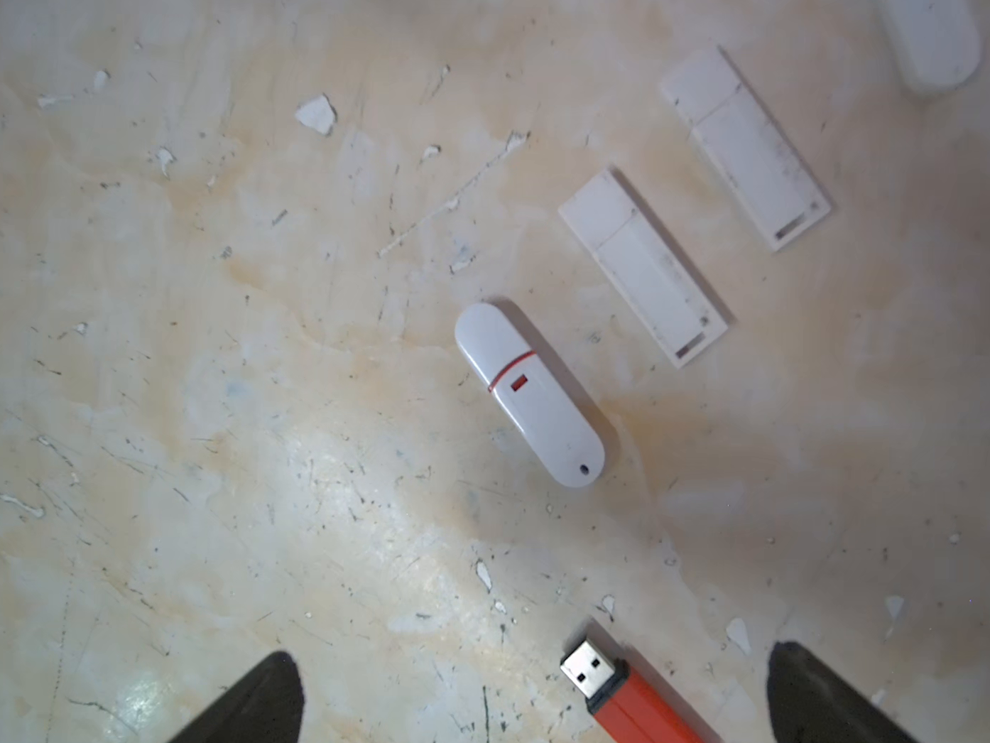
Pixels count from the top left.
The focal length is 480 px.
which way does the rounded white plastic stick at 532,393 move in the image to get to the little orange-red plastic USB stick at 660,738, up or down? down
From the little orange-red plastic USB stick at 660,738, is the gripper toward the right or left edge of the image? left
